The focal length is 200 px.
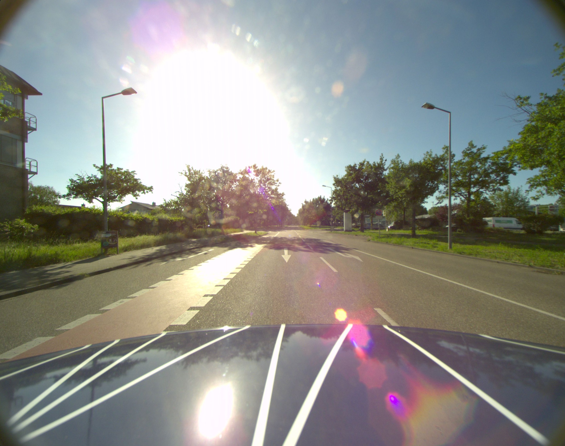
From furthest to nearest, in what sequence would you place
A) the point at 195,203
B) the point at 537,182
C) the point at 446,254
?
the point at 195,203
the point at 446,254
the point at 537,182

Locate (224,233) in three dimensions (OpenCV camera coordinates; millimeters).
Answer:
(-8974, 1197, 30045)

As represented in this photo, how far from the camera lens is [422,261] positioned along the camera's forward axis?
9334 mm

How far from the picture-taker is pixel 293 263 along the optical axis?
8.57 m

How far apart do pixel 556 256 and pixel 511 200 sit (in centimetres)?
5373

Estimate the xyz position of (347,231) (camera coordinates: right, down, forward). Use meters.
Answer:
(11.76, 1.08, 36.60)

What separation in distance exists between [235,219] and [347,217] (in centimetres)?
3267

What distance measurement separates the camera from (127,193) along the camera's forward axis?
42.8ft

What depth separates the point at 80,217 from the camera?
14911 millimetres

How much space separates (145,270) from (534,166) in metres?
15.4

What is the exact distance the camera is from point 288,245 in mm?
16107

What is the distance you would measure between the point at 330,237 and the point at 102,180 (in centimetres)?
2155

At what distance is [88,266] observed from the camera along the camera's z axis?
8223 mm

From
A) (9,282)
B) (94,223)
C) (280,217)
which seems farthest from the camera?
(280,217)

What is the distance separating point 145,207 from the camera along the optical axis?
6361 cm

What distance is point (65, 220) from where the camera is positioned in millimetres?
14913

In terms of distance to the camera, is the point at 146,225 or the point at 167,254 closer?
the point at 167,254

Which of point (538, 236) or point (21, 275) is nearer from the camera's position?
point (21, 275)

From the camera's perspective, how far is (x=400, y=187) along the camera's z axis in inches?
699

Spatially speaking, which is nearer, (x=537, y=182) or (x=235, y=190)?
(x=537, y=182)

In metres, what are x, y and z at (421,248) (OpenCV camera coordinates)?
(9.37, 1.56, 13.48)

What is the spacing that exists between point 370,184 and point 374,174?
154 centimetres

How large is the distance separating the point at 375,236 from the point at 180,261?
827 inches
